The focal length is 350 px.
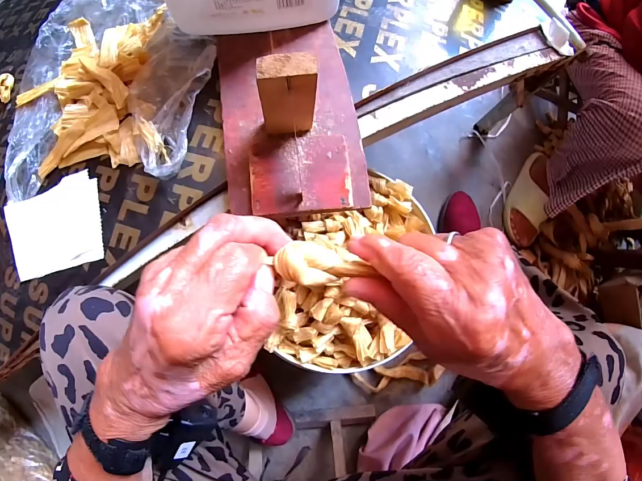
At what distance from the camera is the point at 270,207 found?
0.28m

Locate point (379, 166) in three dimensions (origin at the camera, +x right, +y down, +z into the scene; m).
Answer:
(0.124, -0.158, 0.725)

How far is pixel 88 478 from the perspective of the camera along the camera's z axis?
0.538 feet

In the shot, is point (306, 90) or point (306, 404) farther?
point (306, 404)

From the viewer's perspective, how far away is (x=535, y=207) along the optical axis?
695 millimetres

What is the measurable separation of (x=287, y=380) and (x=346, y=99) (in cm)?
52.6

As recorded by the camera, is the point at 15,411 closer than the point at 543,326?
No

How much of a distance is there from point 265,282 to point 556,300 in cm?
33.1

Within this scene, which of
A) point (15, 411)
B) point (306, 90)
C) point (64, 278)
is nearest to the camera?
point (306, 90)

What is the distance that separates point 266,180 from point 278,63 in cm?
10.1

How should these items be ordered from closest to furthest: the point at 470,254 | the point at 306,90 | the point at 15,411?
the point at 470,254, the point at 306,90, the point at 15,411

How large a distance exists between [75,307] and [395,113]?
33.8 cm

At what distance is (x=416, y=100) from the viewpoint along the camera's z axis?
0.34 metres

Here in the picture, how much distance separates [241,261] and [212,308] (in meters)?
0.03

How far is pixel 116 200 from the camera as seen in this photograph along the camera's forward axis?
29.2 centimetres

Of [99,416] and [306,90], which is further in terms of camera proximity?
[306,90]

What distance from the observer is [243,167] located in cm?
28.9

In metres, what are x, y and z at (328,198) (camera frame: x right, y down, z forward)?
(0.007, -0.034, 0.281)

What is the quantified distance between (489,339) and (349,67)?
0.952 feet

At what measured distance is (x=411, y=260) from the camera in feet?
0.48

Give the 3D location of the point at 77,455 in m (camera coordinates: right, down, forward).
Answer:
(-0.172, 0.150, 0.169)

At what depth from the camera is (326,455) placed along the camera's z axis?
2.124ft

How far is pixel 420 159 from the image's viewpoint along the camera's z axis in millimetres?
724
